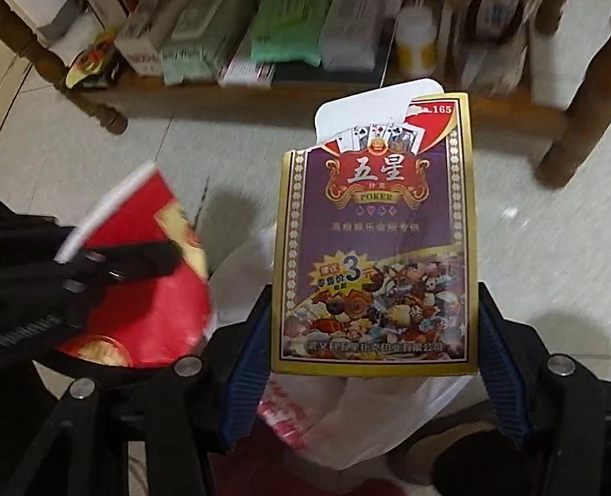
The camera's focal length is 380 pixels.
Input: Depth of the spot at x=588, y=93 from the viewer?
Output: 295 millimetres
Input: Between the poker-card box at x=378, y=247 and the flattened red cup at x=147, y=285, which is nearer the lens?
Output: The poker-card box
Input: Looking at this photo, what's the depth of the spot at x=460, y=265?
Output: 99 millimetres
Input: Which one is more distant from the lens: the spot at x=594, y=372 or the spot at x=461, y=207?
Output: The spot at x=594, y=372
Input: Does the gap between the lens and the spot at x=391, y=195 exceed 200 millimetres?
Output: No
